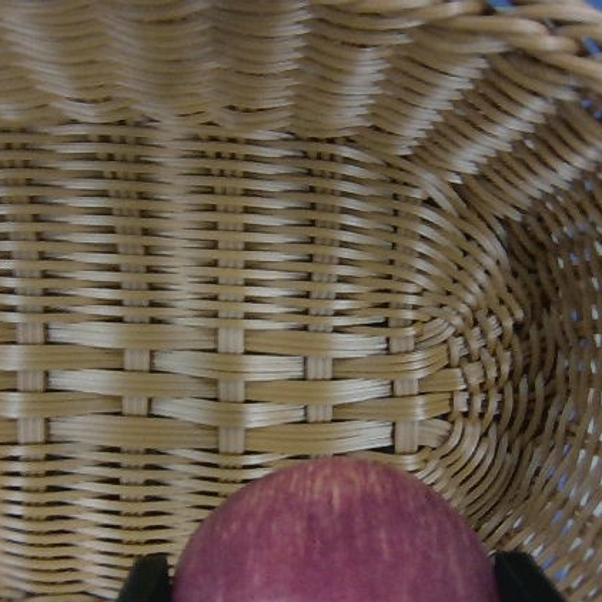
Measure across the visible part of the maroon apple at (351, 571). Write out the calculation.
Real size ≈ 6.9 cm
Edges: (177, 571), (492, 571)
Apparent size = 492 - 177 = 315 px
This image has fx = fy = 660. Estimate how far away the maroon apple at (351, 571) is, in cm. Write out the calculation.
Distance = focal length · real size / apparent size = 660 · 6.9 / 315 = 14.5 cm
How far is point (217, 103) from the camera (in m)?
0.199
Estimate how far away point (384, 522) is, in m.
0.144
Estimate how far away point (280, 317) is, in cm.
22.3
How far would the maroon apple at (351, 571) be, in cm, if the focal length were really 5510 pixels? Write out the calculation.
Distance = focal length · real size / apparent size = 5510 · 6.9 / 315 = 120.7 cm
